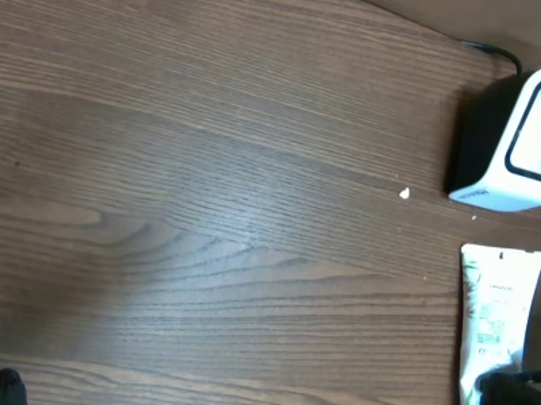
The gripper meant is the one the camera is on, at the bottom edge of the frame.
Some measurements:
Q1. up or down, end-effector frame, gripper line to the white barcode scanner at (534, 112), how far
Report lengths in mm. Use a full sentence.
A1. Relative to where the jaws point in the wrist view, the white barcode scanner at (534, 112) is 6 mm up.

Q2. How far is the white barcode scanner at (534, 112) laterally from where the fingertips are (mm)? Use a full sentence.
A2. The lateral move that lines the hand up with the white barcode scanner at (534, 112) is 251 mm right.

